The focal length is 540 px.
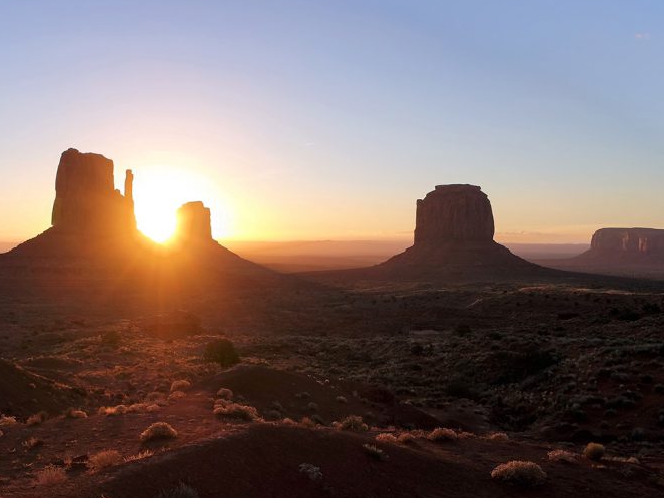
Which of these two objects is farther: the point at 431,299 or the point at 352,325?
the point at 431,299

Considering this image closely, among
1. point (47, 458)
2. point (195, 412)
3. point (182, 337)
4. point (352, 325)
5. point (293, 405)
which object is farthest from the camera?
point (352, 325)

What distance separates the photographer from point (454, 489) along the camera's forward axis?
13.8 meters

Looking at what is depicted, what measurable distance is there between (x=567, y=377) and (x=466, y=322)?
92.5ft

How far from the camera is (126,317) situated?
6428 cm

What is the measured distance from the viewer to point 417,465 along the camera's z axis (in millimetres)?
14503

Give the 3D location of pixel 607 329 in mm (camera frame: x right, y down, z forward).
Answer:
(21043, 6159, 45210)

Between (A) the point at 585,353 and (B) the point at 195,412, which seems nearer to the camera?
(B) the point at 195,412

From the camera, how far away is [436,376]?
3690 centimetres

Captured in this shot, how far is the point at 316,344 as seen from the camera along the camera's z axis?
1941 inches

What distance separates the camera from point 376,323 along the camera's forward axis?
206 feet

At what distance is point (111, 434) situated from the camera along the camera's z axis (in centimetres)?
1552

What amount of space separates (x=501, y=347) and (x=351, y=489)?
29984mm

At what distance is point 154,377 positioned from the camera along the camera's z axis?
32456 millimetres

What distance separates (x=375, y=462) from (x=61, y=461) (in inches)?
305

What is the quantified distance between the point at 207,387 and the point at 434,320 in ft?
139

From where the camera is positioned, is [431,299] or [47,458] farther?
[431,299]

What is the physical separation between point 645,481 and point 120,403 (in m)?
21.7

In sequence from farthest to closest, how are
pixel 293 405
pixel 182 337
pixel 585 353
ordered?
1. pixel 182 337
2. pixel 585 353
3. pixel 293 405

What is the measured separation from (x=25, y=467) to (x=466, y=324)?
50307mm

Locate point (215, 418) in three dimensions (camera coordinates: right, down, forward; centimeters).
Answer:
(-373, 538, 1710)

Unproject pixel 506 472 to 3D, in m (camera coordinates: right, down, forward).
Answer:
(4.27, 5.58, 14.48)

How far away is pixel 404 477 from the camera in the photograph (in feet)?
45.0
